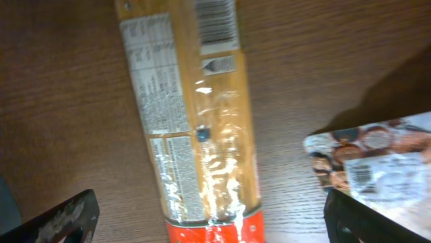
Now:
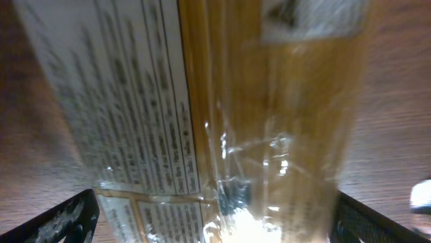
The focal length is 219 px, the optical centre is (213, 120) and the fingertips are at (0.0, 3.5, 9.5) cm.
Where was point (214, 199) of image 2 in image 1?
[195, 135]
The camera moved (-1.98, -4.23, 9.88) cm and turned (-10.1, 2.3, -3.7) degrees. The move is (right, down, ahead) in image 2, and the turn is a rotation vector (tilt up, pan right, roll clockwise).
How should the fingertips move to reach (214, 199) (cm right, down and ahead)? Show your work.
In image 1: (195, 135)
Lens distortion: small
Corrected for the turn = (195, 135) rotated by (10.1, -2.3, 3.7) degrees = (186, 95)
Disparity in y = 95 − 199 = -104 px
Pixels from centre = 95 − 120 = -25 px
Depth = (focal length × move down − pixels from centre × move ahead) / disparity = (219 × (-4.23) − (-25) × 9.88) / (-104) = (-926.37 − (-247)) / (-104) = -679.37 / (-104) = 6.5 cm
Right of the camera = (x − centre x) × depth / focal length = (214 − 213) × 6.5 / 219 = 0.0 cm
Down from the camera = (y − centre y) × depth / focal length = (199 − 120) × 6.5 / 219 = 2.3 cm
Offset = (right, down, depth) − fingertips = (0.0, 2.3, 6.5) − (0.0, 3.5, 9.5) = (0.0, -1.2, -3.0) cm
Would closing now pinch that exact spot? no
